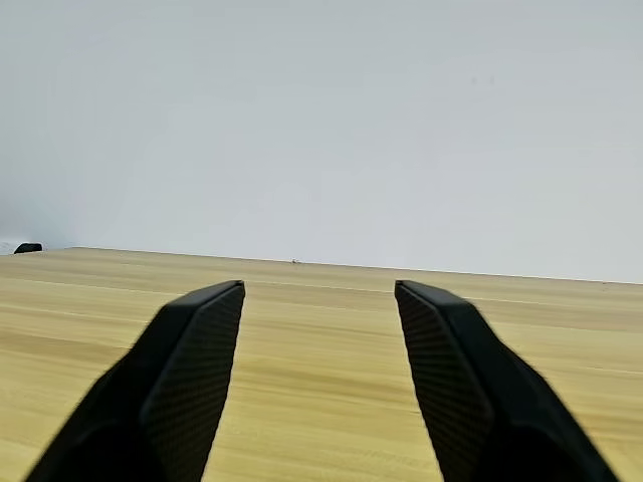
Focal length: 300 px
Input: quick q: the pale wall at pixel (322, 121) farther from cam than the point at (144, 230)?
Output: No
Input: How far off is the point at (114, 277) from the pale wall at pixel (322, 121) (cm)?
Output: About 53.0cm
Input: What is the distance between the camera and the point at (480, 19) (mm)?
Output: About 580mm
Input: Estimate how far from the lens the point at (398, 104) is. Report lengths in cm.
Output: About 63.7cm
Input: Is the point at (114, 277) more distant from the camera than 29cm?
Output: Yes
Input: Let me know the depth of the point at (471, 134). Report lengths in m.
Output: About 0.630m
